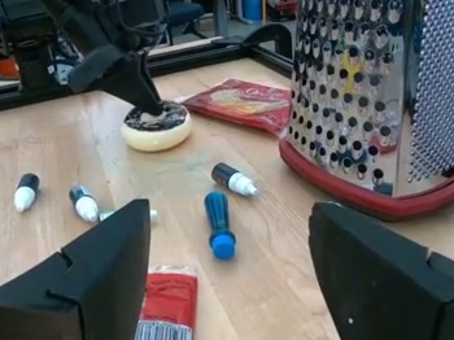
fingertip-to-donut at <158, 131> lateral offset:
left by 0.043 metres
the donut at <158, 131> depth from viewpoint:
0.469 metres
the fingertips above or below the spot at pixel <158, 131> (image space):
below
